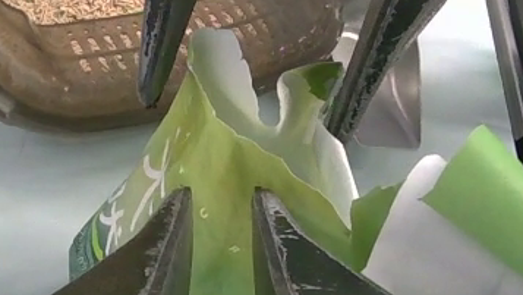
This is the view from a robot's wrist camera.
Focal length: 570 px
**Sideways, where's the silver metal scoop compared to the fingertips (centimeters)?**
12.7 right

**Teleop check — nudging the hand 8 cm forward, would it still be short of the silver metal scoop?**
Yes

